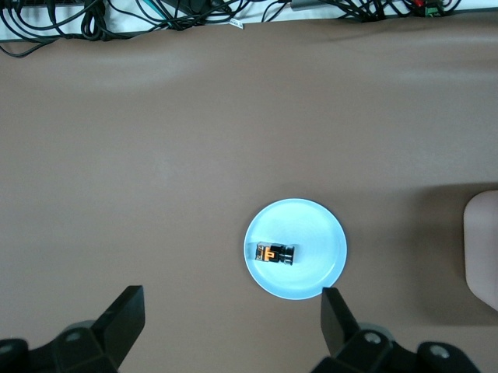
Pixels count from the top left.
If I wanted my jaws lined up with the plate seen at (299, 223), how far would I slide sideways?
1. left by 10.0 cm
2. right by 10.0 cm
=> 2
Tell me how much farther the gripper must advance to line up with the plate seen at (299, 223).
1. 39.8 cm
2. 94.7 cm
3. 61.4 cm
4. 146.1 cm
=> 1
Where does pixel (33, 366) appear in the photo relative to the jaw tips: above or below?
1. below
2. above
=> 1
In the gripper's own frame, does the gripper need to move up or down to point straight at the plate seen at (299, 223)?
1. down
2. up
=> 1
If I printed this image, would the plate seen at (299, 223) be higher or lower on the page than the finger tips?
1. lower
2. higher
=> 2
